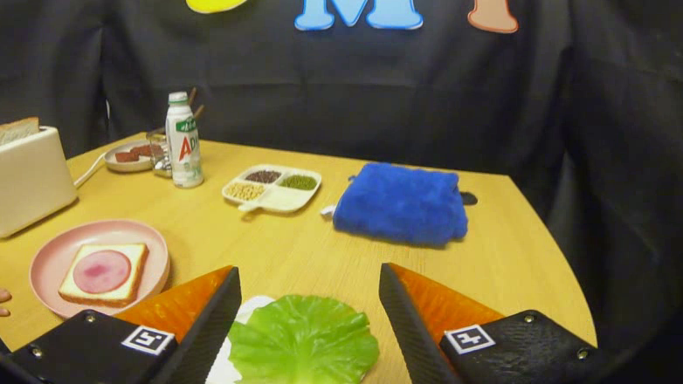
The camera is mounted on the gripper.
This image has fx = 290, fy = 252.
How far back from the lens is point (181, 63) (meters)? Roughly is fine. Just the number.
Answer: 0.75
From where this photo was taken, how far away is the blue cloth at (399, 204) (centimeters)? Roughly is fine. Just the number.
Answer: 39
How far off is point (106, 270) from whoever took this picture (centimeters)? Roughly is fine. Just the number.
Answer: 23
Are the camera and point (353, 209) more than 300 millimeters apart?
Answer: Yes.
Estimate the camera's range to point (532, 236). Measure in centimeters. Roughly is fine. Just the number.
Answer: 39
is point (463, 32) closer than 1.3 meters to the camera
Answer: Yes.
